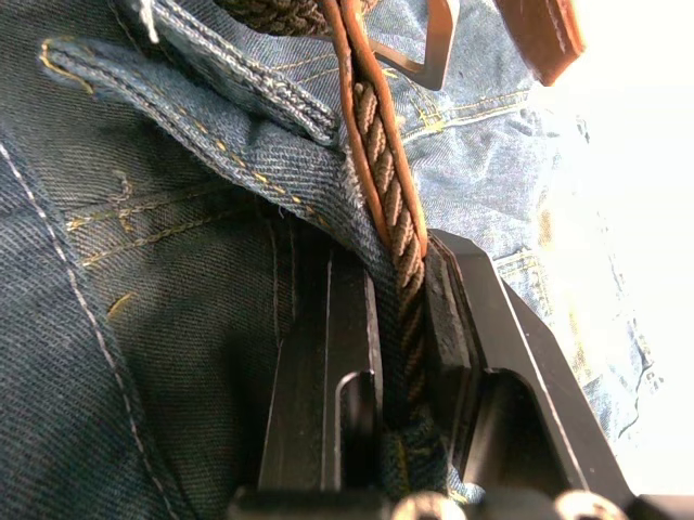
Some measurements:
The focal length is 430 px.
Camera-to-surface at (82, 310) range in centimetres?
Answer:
about 7.5 centimetres
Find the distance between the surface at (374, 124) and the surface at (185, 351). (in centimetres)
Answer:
about 5.7 centimetres
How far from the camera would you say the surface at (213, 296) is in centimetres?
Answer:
about 9.2 centimetres
